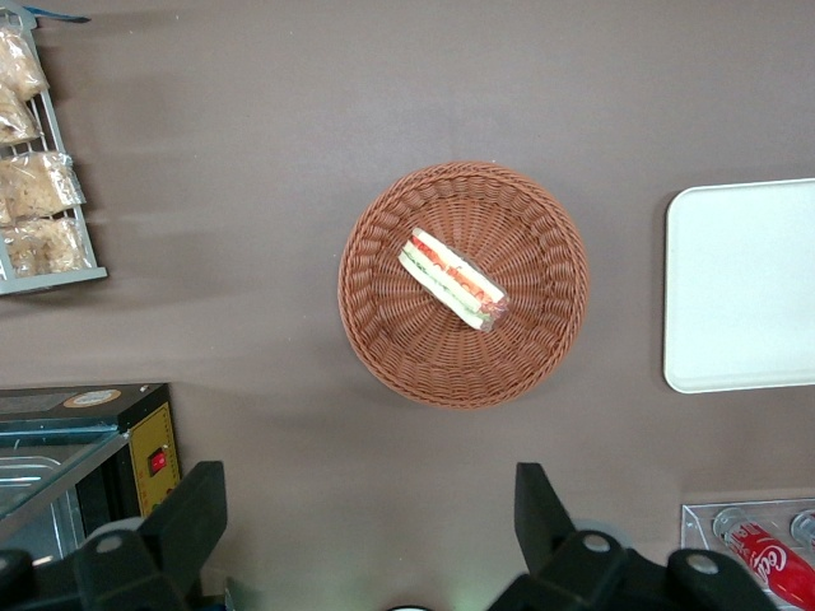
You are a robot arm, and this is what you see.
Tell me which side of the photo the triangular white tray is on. Right side, but the tray is rectangular
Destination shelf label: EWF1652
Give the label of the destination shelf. EWF1652
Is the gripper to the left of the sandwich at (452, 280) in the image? yes
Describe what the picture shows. A wrapped sandwich sits in a round wicker basket on a grey surface, with a white tray to the right, a rack of plastic-wrapped food at upper left, a black and yellow appliance at lower left, red-labelled bottles at lower right, and black gripper fingers at the bottom.
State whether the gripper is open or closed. Open
